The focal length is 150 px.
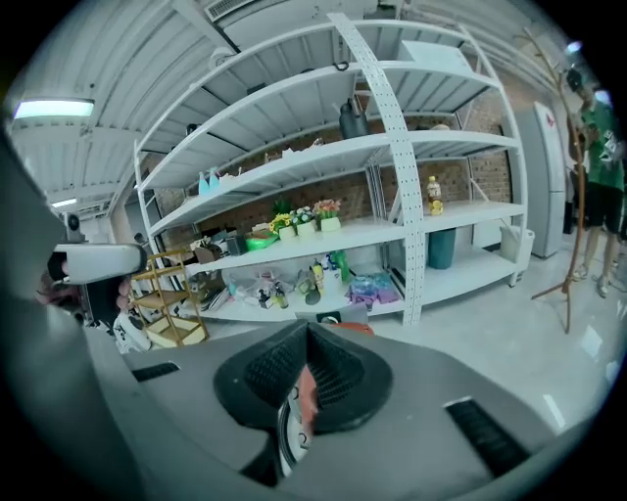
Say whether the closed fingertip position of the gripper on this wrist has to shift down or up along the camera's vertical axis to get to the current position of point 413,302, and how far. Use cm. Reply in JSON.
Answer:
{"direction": "down", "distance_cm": 24.4}

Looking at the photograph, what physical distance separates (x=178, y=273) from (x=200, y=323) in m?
0.443

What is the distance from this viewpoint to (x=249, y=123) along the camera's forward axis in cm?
75.9

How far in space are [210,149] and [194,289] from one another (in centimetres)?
124.2

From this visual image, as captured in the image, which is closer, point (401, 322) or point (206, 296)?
point (401, 322)

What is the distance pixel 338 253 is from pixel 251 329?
3.038ft

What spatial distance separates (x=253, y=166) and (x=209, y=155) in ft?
1.391

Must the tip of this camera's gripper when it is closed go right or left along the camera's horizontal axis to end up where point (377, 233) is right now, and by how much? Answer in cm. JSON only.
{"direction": "right", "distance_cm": 32.0}

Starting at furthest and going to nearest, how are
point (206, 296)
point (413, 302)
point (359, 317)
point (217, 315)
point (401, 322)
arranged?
point (206, 296) → point (217, 315) → point (401, 322) → point (413, 302) → point (359, 317)

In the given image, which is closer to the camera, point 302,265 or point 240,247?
point 240,247

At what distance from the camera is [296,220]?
916 mm

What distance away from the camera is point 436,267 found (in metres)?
0.885

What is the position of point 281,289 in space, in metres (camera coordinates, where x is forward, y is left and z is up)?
(0.969, 0.192, -0.262)

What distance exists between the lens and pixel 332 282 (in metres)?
0.942

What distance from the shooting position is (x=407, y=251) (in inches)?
25.40

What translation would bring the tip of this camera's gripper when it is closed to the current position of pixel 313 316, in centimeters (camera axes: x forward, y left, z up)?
(42.5, -1.7, -19.7)

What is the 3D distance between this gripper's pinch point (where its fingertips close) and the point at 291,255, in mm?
663

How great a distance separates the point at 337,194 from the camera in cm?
123.5

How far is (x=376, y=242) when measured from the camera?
66.0 cm

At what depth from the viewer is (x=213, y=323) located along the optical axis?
1210mm

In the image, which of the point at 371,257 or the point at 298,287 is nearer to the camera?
the point at 298,287

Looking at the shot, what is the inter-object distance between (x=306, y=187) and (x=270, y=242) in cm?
62.8

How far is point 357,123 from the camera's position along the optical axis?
0.539 metres

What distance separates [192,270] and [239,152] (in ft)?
3.521

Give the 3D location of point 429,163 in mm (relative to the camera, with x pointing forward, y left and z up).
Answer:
(1000, -1060, 769)

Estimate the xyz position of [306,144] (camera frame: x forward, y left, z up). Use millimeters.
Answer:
(1131, 36, 921)

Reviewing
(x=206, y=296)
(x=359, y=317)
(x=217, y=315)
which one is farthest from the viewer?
(x=206, y=296)
